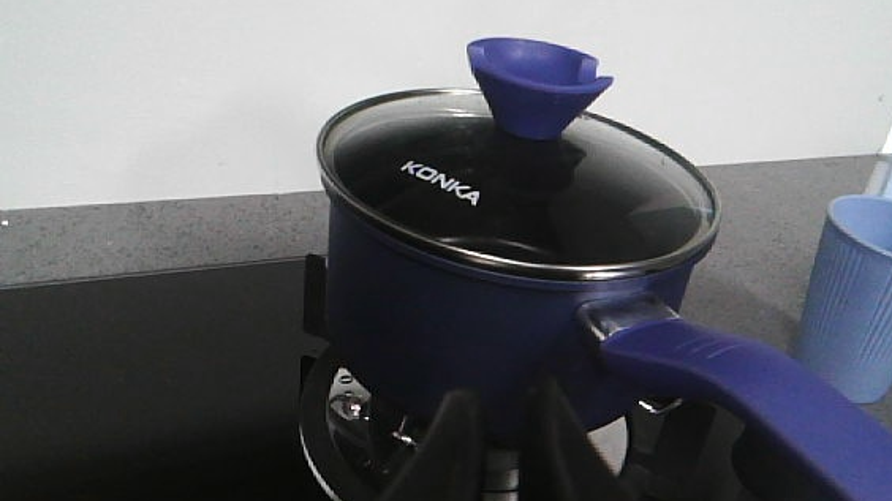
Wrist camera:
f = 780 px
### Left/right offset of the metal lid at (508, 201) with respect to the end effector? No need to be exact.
3 millimetres right

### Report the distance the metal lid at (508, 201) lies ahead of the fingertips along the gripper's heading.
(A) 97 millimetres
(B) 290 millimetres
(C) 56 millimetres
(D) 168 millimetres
D

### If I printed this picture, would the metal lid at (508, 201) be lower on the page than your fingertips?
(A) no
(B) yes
A

